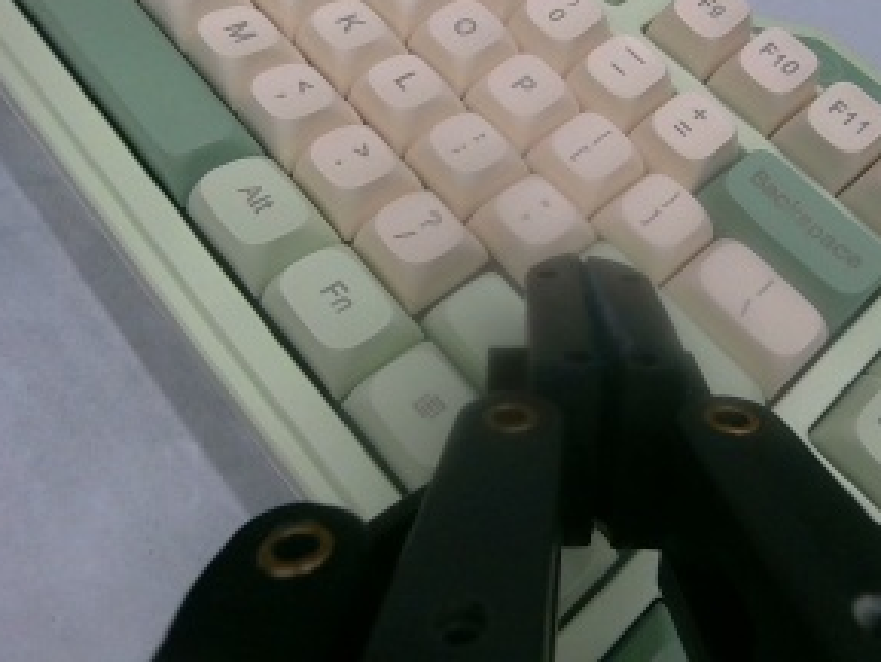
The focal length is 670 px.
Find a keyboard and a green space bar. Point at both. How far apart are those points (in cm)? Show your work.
Keyboard: at (358, 117), depth: about 12.7 cm
Green space bar: at (144, 83), depth: about 12.1 cm
Offset across the image: about 3.8 cm
Depth offset = 12.7 - 12.1 = 0.6 cm
Straight-line distance = sqrt(offset across the image^2 + depth offset^2) = sqrt(3.8^2 + 0.6^2) = 3.8 cm
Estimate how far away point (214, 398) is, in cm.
12.4
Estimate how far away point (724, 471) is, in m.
0.06
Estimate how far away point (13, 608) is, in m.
0.10
